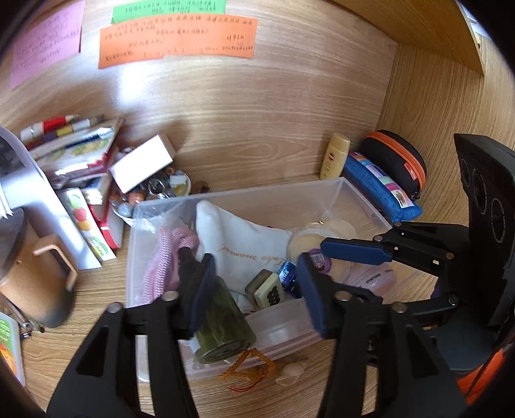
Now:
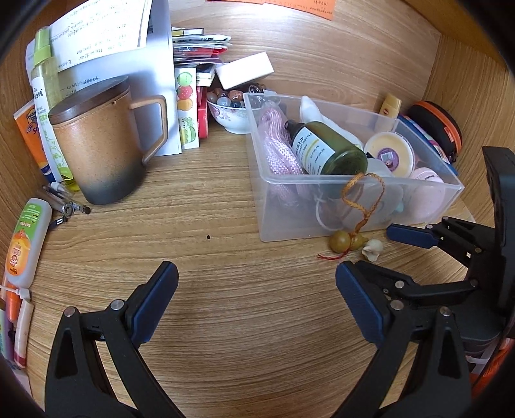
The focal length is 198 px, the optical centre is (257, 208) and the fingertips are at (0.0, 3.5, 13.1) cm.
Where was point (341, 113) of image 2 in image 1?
[259, 196]
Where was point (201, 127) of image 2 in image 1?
[110, 241]
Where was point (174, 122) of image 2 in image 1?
[82, 244]
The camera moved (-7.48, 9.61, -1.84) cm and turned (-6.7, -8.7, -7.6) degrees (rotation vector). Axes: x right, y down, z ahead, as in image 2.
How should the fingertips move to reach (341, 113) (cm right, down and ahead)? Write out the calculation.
Same point in image 1: (259, 196)
Lens distortion: too large to triangulate
Depth by eye ≈ 23.0 cm
Right of the camera ≈ 11.4 cm
Down from the camera ≈ -13.0 cm
Offset = (right, down, depth) - fingertips = (11.4, -13.0, 23.0) - (0.0, 3.5, 13.1) = (11.4, -16.5, 9.9) cm
Is that point where the fingertips would close? no
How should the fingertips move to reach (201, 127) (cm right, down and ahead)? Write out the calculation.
Same point in image 1: (110, 241)
Lens distortion: too large to triangulate
Depth by eye ≈ 22.8 cm
Right of the camera ≈ -7.1 cm
Down from the camera ≈ -10.2 cm
Offset = (right, down, depth) - fingertips = (-7.1, -10.2, 22.8) - (0.0, 3.5, 13.1) = (-7.1, -13.7, 9.7) cm
Is that point where the fingertips would close? no
